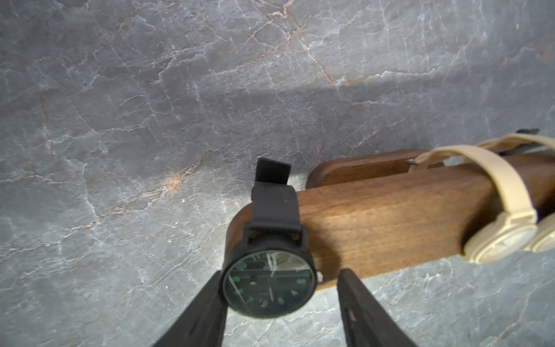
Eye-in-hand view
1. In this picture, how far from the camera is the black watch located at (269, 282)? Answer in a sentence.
The depth is 7.9 centimetres.
